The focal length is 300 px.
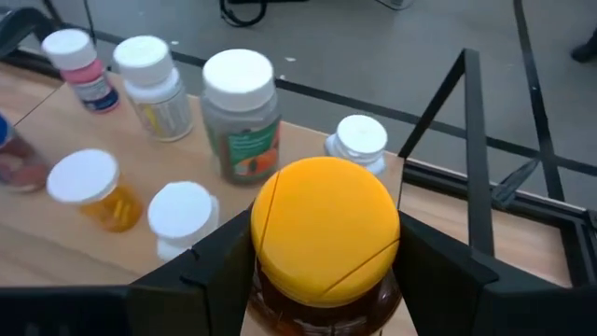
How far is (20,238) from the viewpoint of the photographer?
0.984 feet

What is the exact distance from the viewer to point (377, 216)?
9.3cm

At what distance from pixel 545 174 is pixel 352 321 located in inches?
71.49

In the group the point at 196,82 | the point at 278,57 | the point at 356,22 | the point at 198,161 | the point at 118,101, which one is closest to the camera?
the point at 198,161

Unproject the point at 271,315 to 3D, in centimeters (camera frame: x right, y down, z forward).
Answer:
(-0.8, 4.8, 9.9)

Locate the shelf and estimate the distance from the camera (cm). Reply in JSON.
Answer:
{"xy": [308, 148], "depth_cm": 33.0}

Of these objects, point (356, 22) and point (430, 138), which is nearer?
point (430, 138)

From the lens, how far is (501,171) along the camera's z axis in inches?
57.03

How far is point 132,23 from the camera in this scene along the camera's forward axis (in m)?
1.957

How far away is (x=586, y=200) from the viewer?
1.390 meters

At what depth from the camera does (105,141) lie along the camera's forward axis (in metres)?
0.316

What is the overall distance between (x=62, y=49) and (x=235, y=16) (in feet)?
6.473

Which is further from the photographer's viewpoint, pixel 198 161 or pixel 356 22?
pixel 356 22

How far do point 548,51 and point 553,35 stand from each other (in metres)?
0.237

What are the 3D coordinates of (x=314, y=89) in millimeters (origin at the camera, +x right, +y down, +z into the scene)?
(107, -450, 1685)

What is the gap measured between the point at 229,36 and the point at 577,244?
1980 mm

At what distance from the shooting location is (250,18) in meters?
2.016

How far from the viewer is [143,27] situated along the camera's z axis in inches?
76.45

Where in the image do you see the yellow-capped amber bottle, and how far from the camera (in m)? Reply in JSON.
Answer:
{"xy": [325, 232], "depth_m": 0.091}
